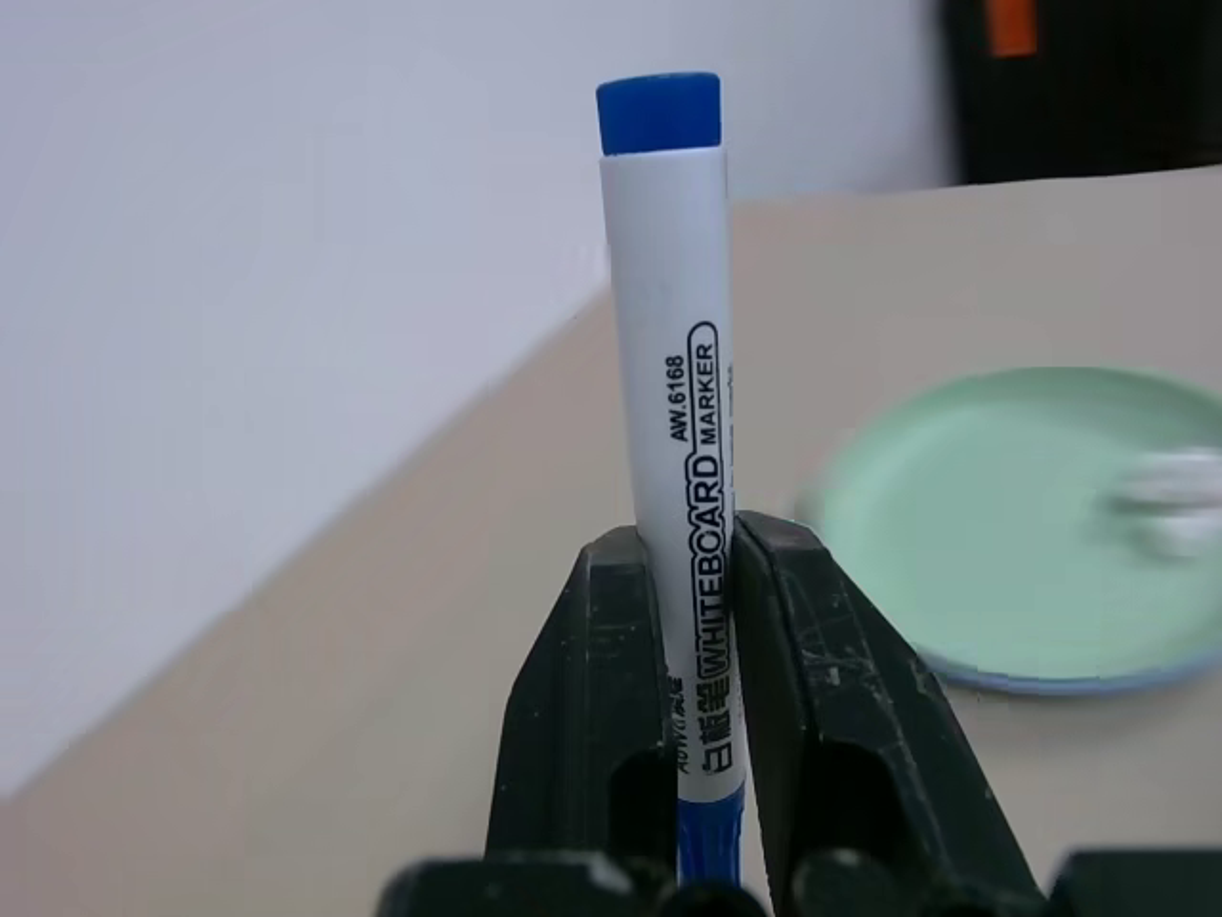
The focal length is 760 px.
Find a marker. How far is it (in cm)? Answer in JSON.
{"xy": [663, 157], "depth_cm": 7.8}
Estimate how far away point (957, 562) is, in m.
0.342
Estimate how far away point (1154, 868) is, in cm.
5.0
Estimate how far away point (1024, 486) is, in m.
0.360
